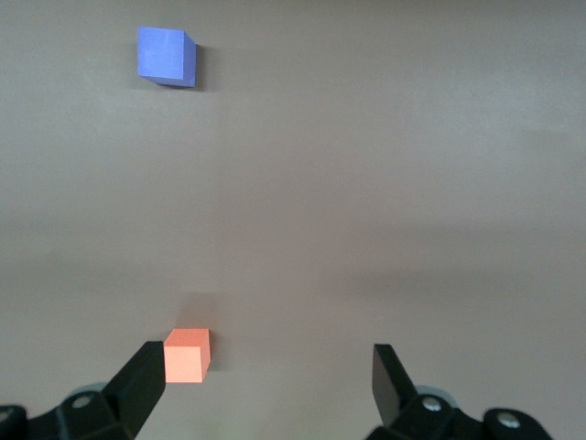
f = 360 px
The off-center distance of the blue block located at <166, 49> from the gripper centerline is 15.3 centimetres to the left.
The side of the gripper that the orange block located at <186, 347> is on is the left.
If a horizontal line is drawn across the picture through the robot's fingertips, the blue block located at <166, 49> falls above it.
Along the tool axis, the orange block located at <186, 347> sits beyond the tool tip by 36.4 centimetres.
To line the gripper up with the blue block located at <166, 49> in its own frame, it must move 24.6 centimetres up.
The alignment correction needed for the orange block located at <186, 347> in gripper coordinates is 15.4 centimetres to the left and 17.8 centimetres down.
